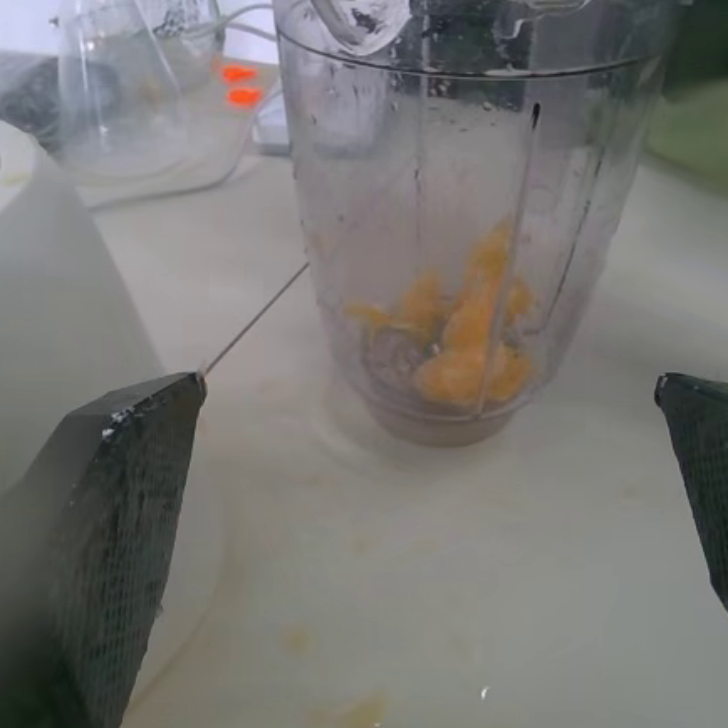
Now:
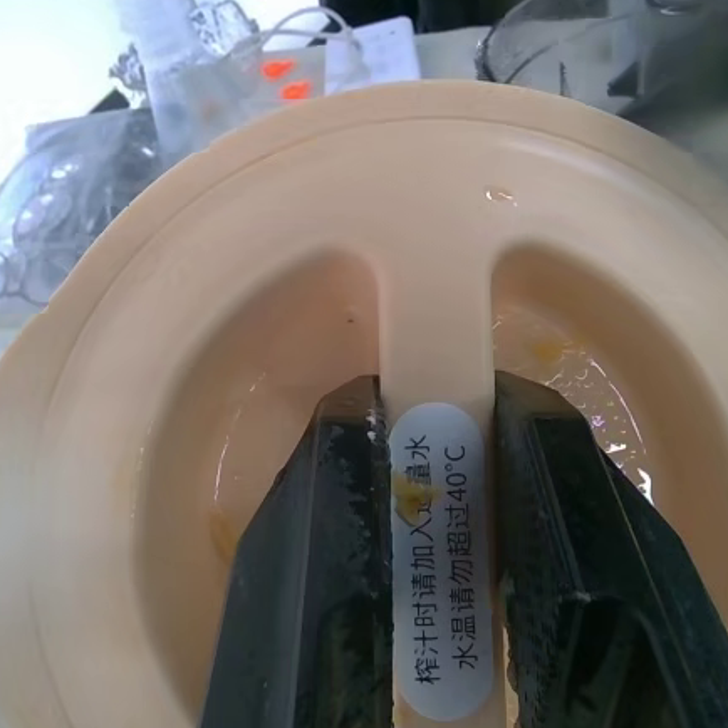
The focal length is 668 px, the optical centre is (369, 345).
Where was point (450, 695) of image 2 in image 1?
out of view
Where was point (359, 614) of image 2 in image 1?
on the gripper
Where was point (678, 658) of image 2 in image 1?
on the gripper
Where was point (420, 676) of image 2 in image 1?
out of view
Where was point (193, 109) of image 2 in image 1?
[115, 69]
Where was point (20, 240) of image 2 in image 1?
out of view
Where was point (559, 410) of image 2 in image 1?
on the gripper
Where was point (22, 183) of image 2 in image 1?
out of view
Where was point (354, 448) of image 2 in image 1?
on the gripper
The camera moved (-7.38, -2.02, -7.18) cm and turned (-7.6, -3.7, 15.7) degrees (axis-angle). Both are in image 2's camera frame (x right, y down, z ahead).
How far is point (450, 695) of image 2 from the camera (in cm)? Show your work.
Same point in image 1: out of view, so can't triangulate
Depth by eye ≈ 8.1 cm
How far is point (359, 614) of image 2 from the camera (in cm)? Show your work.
Same point in image 1: it moves with the camera, so can't triangulate
Depth by eye ≈ 5.9 cm
